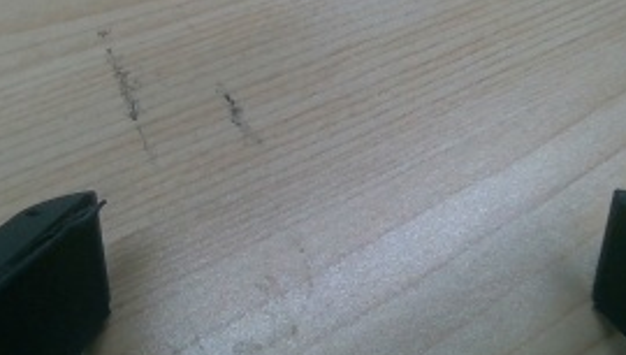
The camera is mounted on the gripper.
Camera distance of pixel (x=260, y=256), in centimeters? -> 10.0 cm
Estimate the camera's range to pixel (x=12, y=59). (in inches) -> 4.8 in
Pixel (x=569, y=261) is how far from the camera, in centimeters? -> 10.1 cm
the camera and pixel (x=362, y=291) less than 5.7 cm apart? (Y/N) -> N
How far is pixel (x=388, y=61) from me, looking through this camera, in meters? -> 0.123 m
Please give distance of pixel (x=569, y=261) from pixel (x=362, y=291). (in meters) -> 0.042 m
